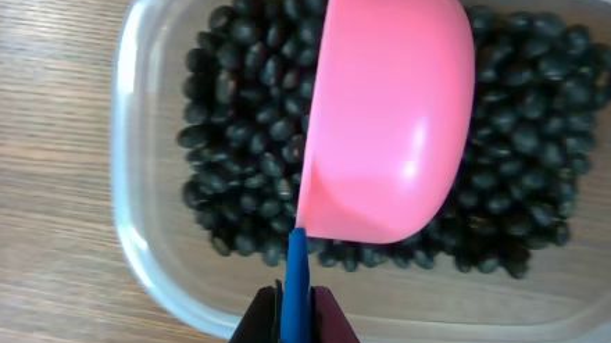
[request] Camera-to-point (75, 239) range in millimetres?
[reply] 209
[request] Find the depth of point (547, 258). Give it in millimetres.
[reply] 206
[request] For point (271, 160) and point (531, 288), which is farther from the camera?
[reply] point (531, 288)
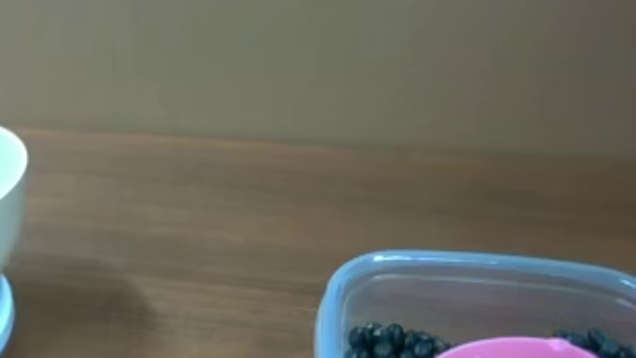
[request] Camera-to-point (612, 138) range in millimetres?
[reply] 632
[request] Find the depth of point (33, 133). Give it in millimetres.
[reply] 622
[request] For point (596, 99) and point (254, 230), which is farther from the camera?
[reply] point (596, 99)
